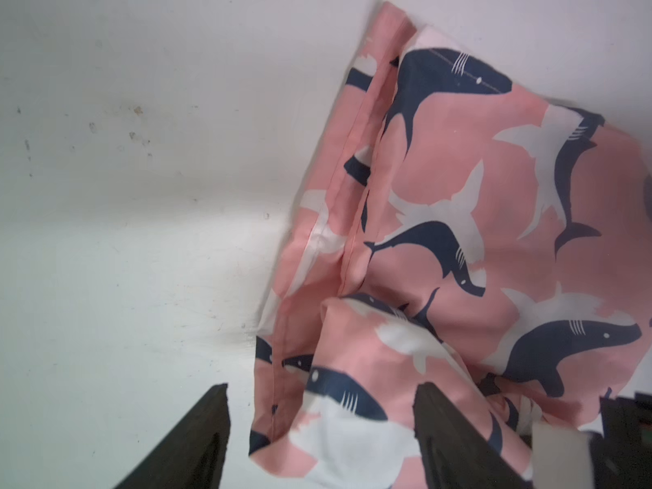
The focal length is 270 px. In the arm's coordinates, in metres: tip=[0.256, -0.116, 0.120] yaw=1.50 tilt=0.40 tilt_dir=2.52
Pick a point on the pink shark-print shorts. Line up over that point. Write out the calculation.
Pink shark-print shorts: pixel (481, 263)
Spot straight below the gripper: (295, 296)
Offset right in the image: about 0.152 m
Offset up in the image: about 0.016 m
Image right, in the arm's axes = (cos(yaw), sin(yaw)) = (cos(1.50), sin(1.50)) = (0.071, 0.997)
Image up, in the arm's axes = (-sin(yaw), cos(yaw)) = (-0.997, 0.071)
Move = offset right * image right + offset up * image up = 0.152 * (0.071, 0.997) + 0.016 * (-0.997, 0.071) = (-0.005, 0.153) m
Target = tip + move = (0.256, -0.116) + (-0.005, 0.153) = (0.251, 0.037) m
Length of the move = sqrt((-0.005)^2 + 0.153^2) = 0.153 m
Already lined up (within 0.02 m)? 0.153 >= 0.02, so no
